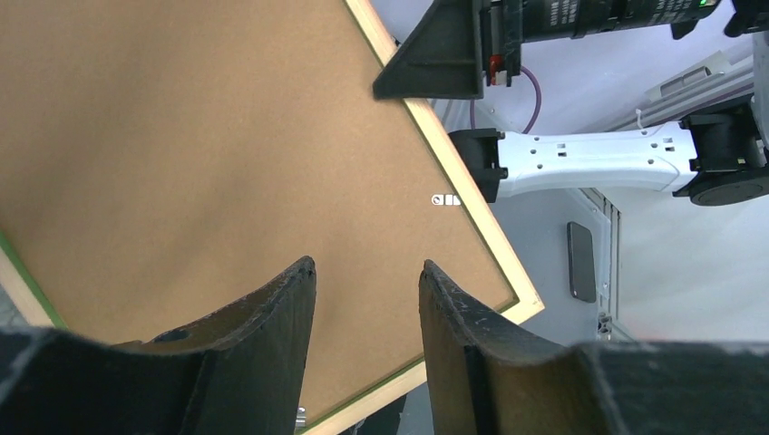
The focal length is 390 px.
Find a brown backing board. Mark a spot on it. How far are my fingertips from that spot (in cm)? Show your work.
Where the fingertips would meet: at (367, 266), depth ≈ 14.9 cm
Brown backing board: at (209, 159), depth ≈ 29.3 cm
Ahead = object depth - fingertip depth = 29.3 - 14.9 = 14.4 cm
Right of the fingertips ≈ -12.4 cm
Down from the fingertips ≈ -6.3 cm
Straight-line distance = √(ahead² + right² + down²) = √(14.4² + (-12.4)² + (-6.3)²) = 20.0 cm
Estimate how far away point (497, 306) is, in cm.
29.5
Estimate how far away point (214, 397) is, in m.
0.060
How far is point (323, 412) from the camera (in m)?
0.301
